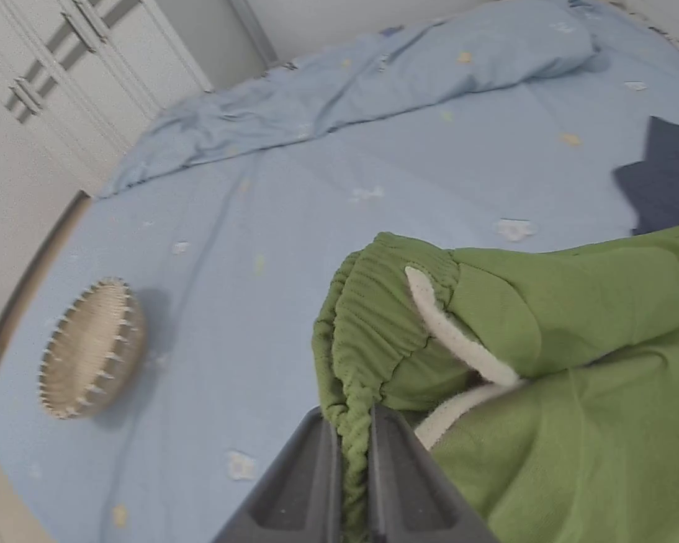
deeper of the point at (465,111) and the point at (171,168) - The point at (171,168).
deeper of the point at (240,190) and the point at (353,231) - The point at (240,190).
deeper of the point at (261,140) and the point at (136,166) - The point at (136,166).
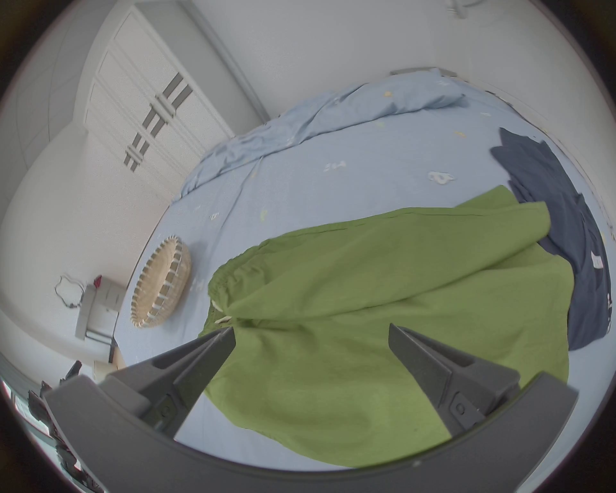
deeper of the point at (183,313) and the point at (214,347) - The point at (183,313).
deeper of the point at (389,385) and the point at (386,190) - The point at (386,190).
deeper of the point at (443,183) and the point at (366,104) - The point at (366,104).
